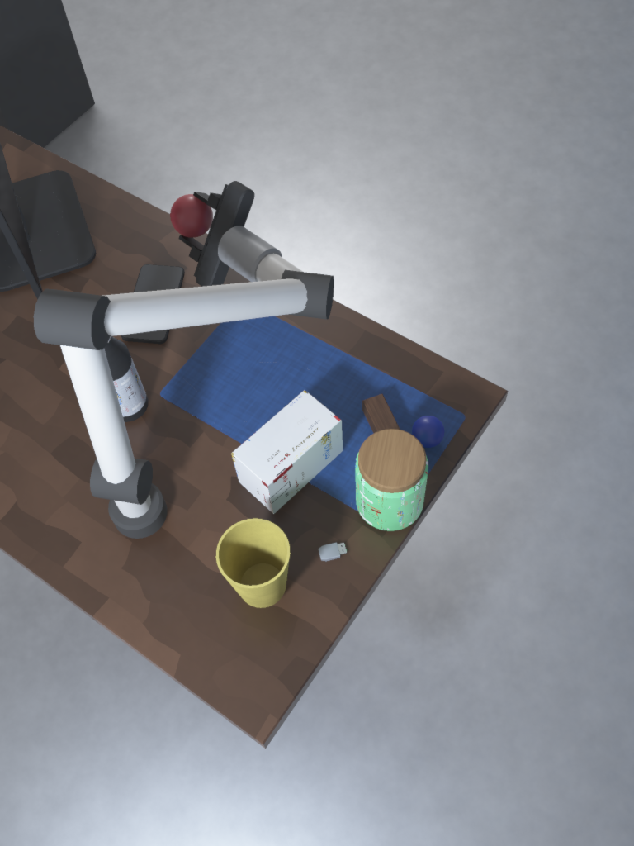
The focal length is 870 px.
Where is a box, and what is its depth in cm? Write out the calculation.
Location: (288, 451)
Edges: (246, 488), (330, 412)
Apparent size = sqrt((330 - 246)^2 + (488 - 412)^2) = 113 px
Physical size: about 14.7 cm
Depth = focal length * physical size / apparent size = 870 * 14.7 / 113 = 113.2 cm
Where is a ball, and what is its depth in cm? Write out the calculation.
Location: (428, 430)
Edges: (418, 419), (439, 442)
Apparent size = sqrt((439 - 418)^2 + (442 - 419)^2) = 31 px
Physical size: about 4.1 cm
Depth = focal length * physical size / apparent size = 870 * 4.1 / 31 = 115.1 cm
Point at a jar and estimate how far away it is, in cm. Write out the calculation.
Location: (390, 479)
Edges: (356, 480), (426, 480)
Apparent size = 426 - 356 = 70 px
Physical size: about 8.2 cm
Depth = focal length * physical size / apparent size = 870 * 8.2 / 70 = 101.9 cm
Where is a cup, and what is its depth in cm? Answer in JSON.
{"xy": [255, 561], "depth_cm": 107.5}
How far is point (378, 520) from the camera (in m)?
1.072
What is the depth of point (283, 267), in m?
1.047
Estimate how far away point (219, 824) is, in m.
1.521
